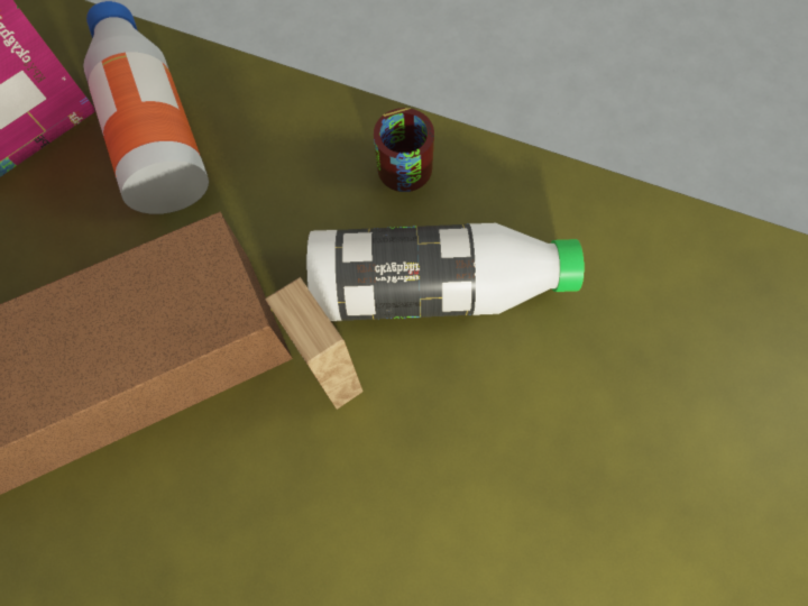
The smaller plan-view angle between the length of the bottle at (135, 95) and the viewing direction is 20°.
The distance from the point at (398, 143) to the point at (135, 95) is 16.5 centimeters.
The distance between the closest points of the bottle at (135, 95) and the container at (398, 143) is 10.6 centimeters.
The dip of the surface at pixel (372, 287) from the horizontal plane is 40°.
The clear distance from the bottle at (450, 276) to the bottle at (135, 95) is 8.2 centimeters.
